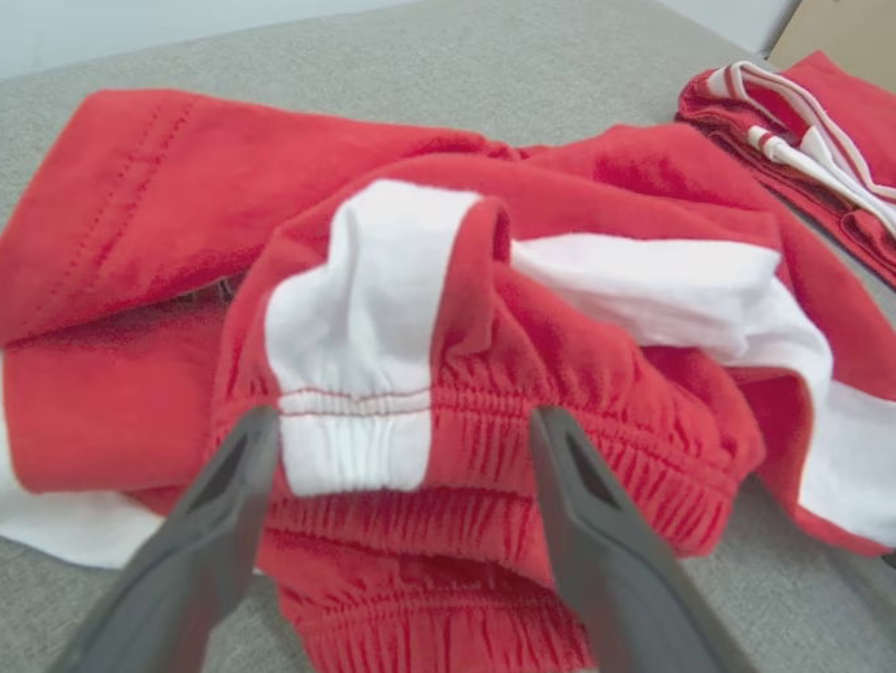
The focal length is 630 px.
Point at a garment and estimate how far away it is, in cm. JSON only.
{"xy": [388, 278], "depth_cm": 8.8}
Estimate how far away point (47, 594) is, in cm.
13.1
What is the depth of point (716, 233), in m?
0.13
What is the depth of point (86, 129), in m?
0.12
